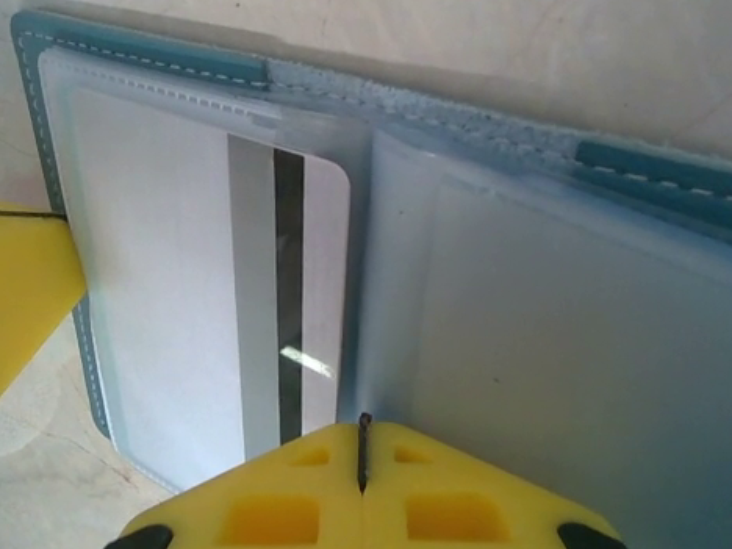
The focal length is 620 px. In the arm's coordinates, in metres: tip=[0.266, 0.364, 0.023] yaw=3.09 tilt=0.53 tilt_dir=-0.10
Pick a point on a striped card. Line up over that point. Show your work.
Striped card: at (174, 255)
Spot straight below the gripper: (381, 431)
Offset right in the picture ~ -0.040 m
Offset up in the picture ~ 0.022 m
Picture right, in the arm's axes = (cos(yaw), sin(yaw)) = (cos(3.09), sin(3.09)) = (-0.999, 0.052)
Picture up, in the arm's axes = (-sin(yaw), cos(yaw)) = (-0.052, -0.999)
Move = offset right * picture right + offset up * picture up = -0.040 * (-0.999, 0.052) + 0.022 * (-0.052, -0.999) = (0.039, -0.024) m
New position = tip + move = (0.266, 0.364) + (0.039, -0.024) = (0.305, 0.340) m
Distance to move = sqrt(0.039**2 + (-0.024)**2) = 0.046 m
Lined up to begin with (within 0.02 m)? 0.046 >= 0.02, so no
